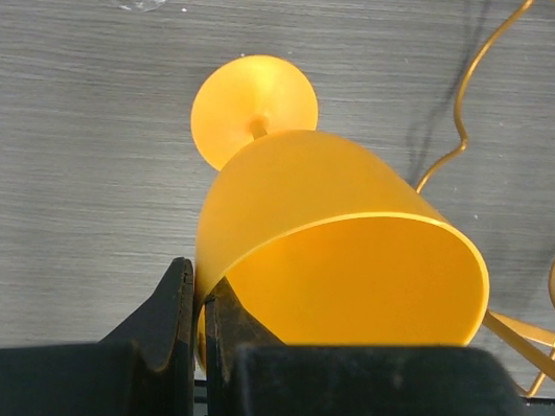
Is the gap between the camera and pixel (523, 240) smaller than 80 centimeters?
yep
Depth of pixel (103, 162) from the viewer? Use centimeters. Round it.
35
How far away does pixel (417, 326) sit from the point where this was shot? Use centimeters. Round it.
15
how far away is pixel (103, 162) from pixel (523, 240)
Use centimeters. Round it.
37
Pixel (546, 371) vs pixel (177, 346), which is nearer the lens?
pixel (177, 346)
